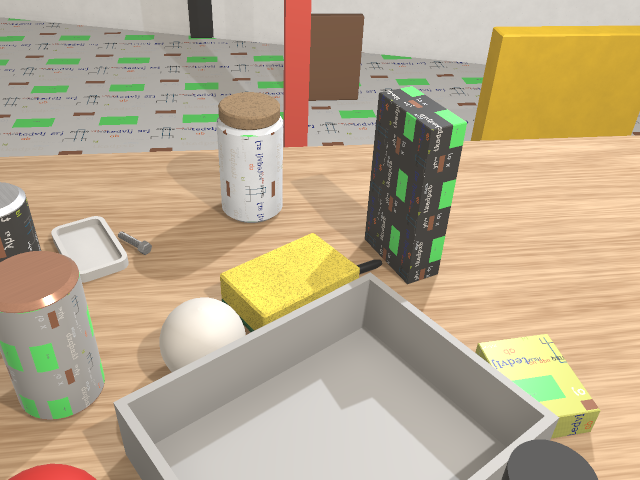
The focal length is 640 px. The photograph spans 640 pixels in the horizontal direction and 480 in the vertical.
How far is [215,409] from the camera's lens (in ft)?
1.663

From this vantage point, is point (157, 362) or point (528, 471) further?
point (157, 362)

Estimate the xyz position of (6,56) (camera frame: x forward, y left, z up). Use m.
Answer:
(3.180, 1.569, 0.918)

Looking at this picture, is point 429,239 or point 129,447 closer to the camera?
point 129,447

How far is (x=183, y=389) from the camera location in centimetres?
47.0

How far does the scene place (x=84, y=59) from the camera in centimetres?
318.7

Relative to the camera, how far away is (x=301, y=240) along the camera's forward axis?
2.090 ft

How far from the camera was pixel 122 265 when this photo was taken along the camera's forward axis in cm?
64.4

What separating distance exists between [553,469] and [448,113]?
404 millimetres

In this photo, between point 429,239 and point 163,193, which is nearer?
point 429,239

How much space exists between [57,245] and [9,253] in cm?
14.8

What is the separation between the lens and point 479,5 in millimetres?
3172

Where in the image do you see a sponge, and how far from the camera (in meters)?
(285, 280), 0.586 meters

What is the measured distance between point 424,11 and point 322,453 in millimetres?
3102

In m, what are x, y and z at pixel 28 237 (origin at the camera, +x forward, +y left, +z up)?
(0.521, 0.239, 0.002)

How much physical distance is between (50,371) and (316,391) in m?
0.206

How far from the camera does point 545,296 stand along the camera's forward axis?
2.094 feet

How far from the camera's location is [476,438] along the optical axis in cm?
49.5

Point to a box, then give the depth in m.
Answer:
[412,181], 0.587 m
